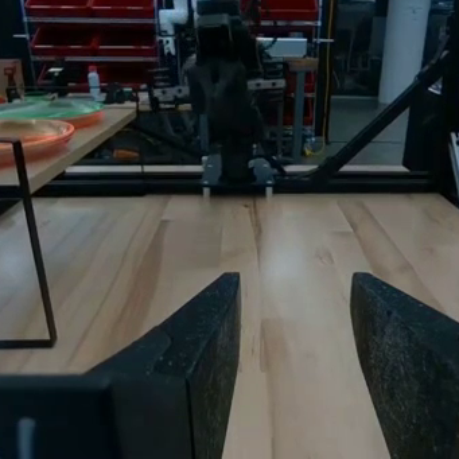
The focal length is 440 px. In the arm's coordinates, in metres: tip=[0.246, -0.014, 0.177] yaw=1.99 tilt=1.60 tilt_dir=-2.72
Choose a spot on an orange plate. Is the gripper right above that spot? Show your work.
Orange plate: at (43, 135)
Going straight down, the gripper lands: below the image
Error right in the image ≈ -0.227 m
Error up in the image ≈ 0.331 m
Image right, in the arm's axes = (cos(yaw), sin(yaw)) = (cos(1.99), sin(1.99)) = (-0.407, 0.913)
Image up, in the arm's axes = (-sin(yaw), cos(yaw)) = (-0.913, -0.407)
Move = error right × image right + error up × image up = -0.227 × (-0.407, 0.913) + 0.331 × (-0.913, -0.407) = (-0.210, -0.342) m
Goal = tip + move = (0.246, -0.014) + (-0.210, -0.342) = (0.036, -0.356) m
Length of the move = √((-0.210)² + (-0.342)²) = 0.401 m
Lined up (within 0.02 m)? 0.401 ≥ 0.02, so no
